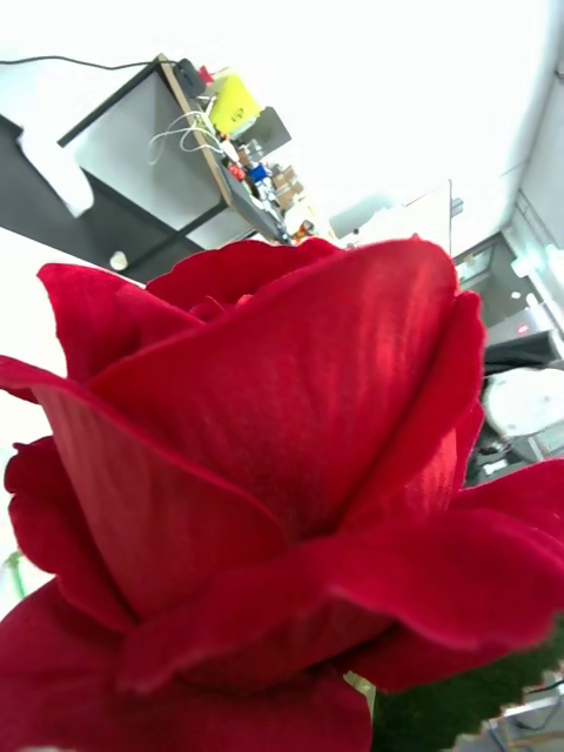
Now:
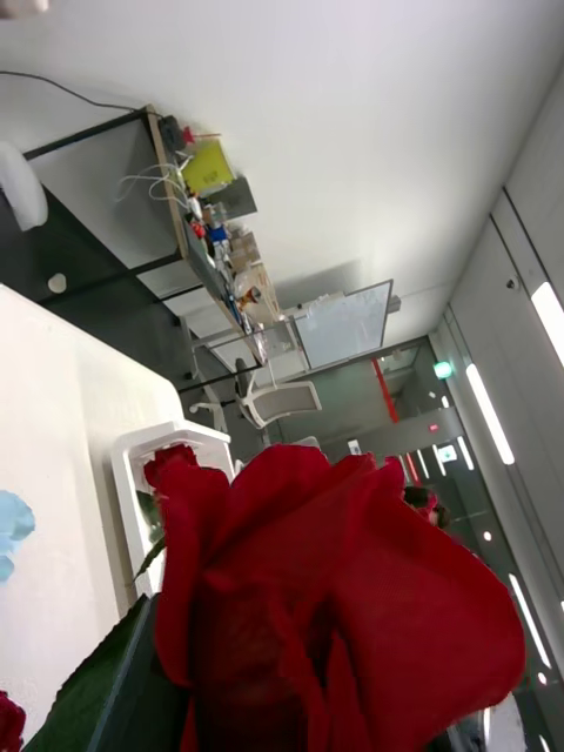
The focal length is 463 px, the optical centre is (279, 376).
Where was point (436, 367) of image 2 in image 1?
[515, 264]
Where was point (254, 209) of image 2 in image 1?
[288, 138]
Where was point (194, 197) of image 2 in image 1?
[226, 141]
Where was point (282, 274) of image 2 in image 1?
[332, 201]
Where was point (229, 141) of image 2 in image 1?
[249, 70]
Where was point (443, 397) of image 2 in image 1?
[528, 295]
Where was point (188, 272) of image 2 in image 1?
[237, 218]
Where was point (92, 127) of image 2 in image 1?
[112, 94]
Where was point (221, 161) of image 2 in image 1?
[245, 94]
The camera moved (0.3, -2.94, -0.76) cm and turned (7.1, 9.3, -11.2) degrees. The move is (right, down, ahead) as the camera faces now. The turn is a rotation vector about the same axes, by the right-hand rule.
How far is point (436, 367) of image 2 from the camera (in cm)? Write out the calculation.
Same point in image 1: (515, 264)
Lens distortion: small
With the camera's turn undone = (515, 264) rotated by (-7.1, -9.3, 11.2) degrees = (434, 365)
Parallax in x = 434 − 436 = -2 px, too small to triangulate
Depth by eye ≈ 569.4 cm
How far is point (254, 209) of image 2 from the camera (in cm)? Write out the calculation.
Same point in image 1: (288, 138)
Lens distortion: small
With the camera's turn undone = (288, 138) rotated by (-7.1, -9.3, 11.2) degrees = (253, 205)
Parallax in y = 205 − 209 = -4 px, too small to triangulate
Depth by eye ≈ 253.9 cm
